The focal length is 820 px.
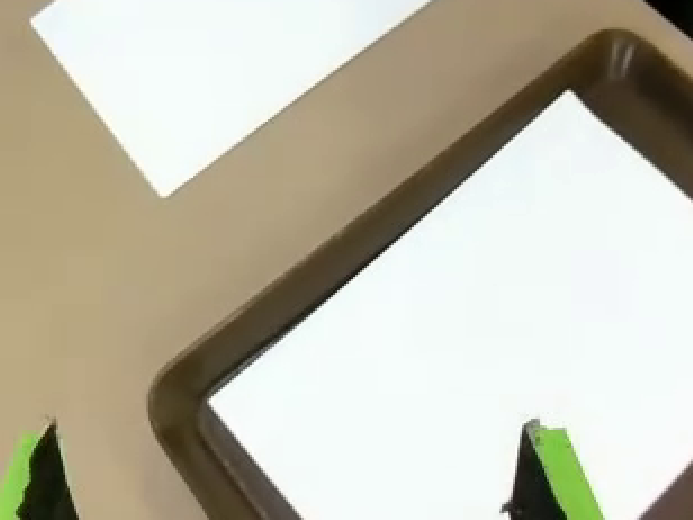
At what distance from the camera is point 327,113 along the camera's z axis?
519 mm

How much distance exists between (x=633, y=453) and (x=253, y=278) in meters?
0.240

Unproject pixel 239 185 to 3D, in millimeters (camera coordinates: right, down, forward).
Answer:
(-67, -46, 510)

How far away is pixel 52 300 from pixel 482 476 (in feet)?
0.935

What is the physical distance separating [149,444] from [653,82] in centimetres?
37.3

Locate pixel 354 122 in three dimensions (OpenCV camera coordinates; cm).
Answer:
(0.6, -8.6, 51.3)

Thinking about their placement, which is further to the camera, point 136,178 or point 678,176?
point 136,178

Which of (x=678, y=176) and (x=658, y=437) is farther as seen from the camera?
(x=678, y=176)

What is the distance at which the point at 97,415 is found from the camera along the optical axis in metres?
0.469

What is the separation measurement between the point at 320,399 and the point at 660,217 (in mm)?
220

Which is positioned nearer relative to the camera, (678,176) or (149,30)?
(678,176)

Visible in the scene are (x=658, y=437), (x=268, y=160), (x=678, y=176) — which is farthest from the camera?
(x=268, y=160)

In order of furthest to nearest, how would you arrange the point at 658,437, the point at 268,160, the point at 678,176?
the point at 268,160 → the point at 678,176 → the point at 658,437

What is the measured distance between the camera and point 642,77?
1.570 ft

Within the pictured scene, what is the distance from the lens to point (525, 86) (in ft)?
1.653

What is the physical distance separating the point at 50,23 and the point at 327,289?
31.8 centimetres

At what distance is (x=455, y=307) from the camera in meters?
0.454

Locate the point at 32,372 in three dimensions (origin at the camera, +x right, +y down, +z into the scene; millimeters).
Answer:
(-195, 73, 485)

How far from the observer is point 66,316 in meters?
0.496

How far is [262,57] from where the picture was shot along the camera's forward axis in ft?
1.777

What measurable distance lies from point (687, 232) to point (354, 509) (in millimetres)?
242

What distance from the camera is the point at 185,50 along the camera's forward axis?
0.553m

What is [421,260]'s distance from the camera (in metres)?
0.465
